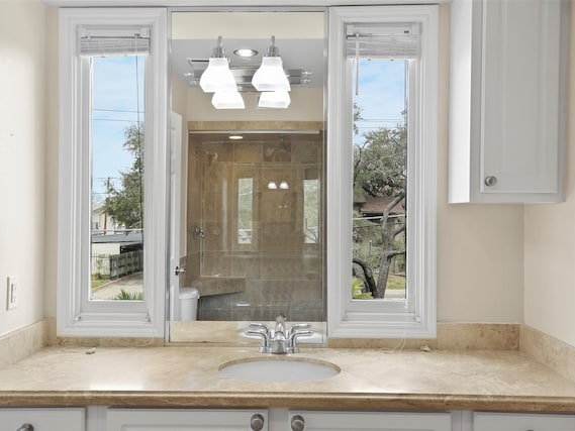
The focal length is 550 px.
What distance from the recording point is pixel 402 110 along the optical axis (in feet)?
7.26

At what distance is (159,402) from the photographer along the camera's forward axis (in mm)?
1592

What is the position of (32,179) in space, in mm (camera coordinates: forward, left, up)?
(2039, 952, 136)

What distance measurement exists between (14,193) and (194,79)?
0.81 metres

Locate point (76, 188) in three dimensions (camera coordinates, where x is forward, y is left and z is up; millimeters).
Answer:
(2184, 844, 109)

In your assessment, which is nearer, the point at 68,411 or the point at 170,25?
the point at 68,411

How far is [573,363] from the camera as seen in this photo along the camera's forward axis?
1757 mm

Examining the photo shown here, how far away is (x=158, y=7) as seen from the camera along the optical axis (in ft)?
7.15

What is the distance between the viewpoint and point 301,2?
216 cm

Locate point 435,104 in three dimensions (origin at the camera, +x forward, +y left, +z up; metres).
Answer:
(2.15, -0.57, 0.43)

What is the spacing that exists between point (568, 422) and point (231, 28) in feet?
5.97

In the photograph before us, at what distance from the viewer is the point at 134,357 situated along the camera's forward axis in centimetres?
197

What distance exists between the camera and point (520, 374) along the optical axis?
1815mm

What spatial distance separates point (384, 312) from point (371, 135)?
71cm

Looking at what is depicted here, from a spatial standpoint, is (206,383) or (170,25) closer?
(206,383)

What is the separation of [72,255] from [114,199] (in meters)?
0.28

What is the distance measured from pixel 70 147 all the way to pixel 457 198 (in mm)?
1497

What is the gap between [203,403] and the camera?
5.22ft

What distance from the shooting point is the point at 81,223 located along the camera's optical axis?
220 cm

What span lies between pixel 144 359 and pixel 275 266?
0.60m

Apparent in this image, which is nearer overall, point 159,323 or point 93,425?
point 93,425
